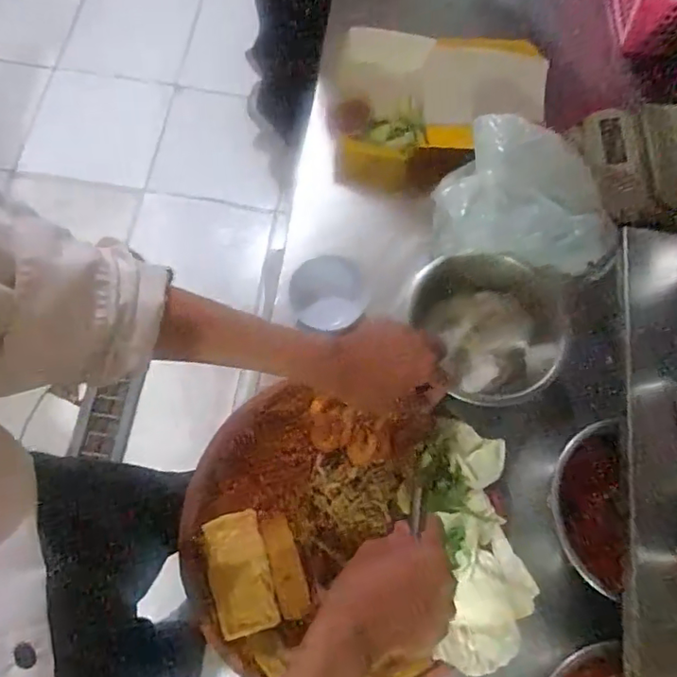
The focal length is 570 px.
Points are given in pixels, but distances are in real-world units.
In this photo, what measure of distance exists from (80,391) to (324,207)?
106.7cm

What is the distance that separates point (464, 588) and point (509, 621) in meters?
0.047

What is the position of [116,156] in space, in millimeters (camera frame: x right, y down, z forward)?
(-814, -668, 2089)

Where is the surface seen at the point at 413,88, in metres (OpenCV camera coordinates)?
(0.113, -0.377, 0.856)

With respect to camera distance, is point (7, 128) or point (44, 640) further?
point (7, 128)

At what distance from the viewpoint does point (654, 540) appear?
20.96 inches

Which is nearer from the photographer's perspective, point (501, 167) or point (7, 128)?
point (501, 167)

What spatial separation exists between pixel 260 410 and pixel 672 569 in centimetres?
41.5

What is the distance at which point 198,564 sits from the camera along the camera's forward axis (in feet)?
1.938

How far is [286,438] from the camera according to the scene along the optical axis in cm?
61.2

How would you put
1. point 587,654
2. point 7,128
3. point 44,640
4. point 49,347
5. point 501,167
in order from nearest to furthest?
point 44,640 → point 49,347 → point 587,654 → point 501,167 → point 7,128

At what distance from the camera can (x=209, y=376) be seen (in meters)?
1.535

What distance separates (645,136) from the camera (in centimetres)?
76.4

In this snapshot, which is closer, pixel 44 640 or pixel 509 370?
pixel 44 640

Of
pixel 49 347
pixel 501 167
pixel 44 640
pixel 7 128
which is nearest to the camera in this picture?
pixel 44 640

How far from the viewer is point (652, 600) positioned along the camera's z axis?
20.02 inches

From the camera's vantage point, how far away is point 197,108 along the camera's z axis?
1.917m

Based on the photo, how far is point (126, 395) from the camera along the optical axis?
153.0cm

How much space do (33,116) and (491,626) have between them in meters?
2.154

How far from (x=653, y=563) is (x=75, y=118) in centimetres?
214.0

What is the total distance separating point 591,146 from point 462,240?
0.331m

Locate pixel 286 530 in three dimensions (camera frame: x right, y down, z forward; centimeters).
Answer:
(-5.2, 19.4, 57.4)

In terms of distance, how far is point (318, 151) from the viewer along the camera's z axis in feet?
2.469
